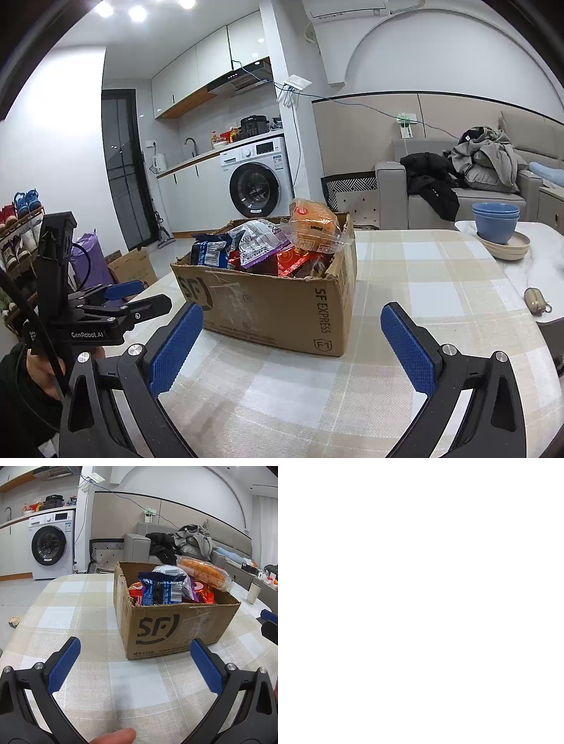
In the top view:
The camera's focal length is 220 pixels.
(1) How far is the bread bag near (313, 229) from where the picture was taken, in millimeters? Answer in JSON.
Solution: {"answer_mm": 199}
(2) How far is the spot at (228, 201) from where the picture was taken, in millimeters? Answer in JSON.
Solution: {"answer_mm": 2143}
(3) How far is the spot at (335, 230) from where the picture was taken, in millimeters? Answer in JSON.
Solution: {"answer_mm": 205}
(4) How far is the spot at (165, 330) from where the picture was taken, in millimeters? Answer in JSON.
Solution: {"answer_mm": 76}
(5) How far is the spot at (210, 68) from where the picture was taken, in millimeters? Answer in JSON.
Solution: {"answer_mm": 1703}
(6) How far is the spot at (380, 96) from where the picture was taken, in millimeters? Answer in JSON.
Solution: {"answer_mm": 1698}
